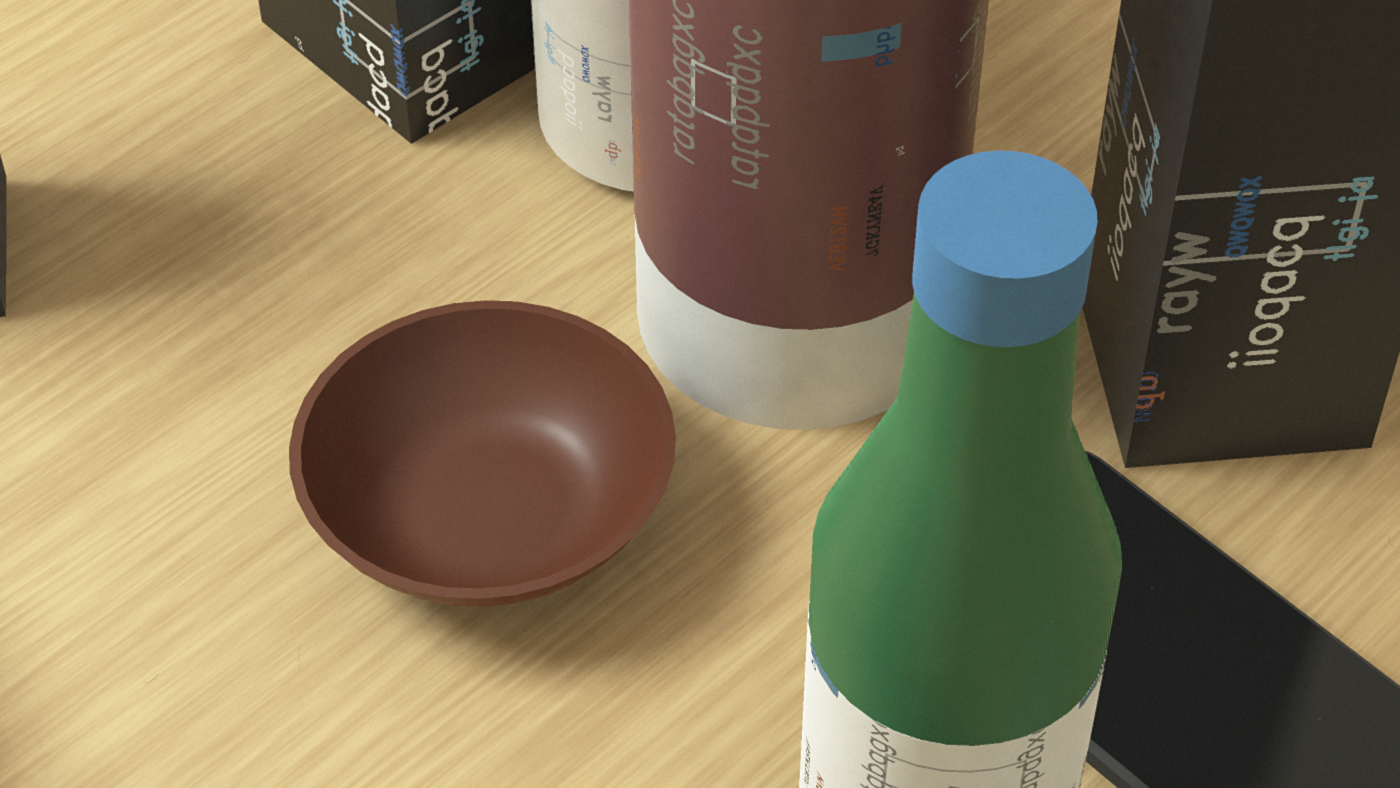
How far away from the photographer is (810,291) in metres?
0.688

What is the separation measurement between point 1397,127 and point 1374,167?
13mm

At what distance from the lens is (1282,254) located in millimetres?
662

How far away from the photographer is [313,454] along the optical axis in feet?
2.275

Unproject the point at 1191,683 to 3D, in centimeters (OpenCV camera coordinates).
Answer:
(12.0, 7.1, 66.6)

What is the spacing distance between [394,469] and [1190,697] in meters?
0.212

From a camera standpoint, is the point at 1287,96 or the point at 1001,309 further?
the point at 1287,96

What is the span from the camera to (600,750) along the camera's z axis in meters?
0.663

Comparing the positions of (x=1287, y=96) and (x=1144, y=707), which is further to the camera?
(x=1144, y=707)

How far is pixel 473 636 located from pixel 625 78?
6.43 inches

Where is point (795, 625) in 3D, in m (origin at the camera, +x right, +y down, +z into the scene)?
(0.024, 0.058, 0.688)

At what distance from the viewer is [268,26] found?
832 millimetres

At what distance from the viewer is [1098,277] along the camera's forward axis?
0.733m

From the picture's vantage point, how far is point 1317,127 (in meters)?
0.630

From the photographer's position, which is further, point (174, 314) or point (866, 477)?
point (174, 314)

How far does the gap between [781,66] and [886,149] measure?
40 millimetres

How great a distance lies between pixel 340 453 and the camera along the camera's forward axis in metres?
0.704
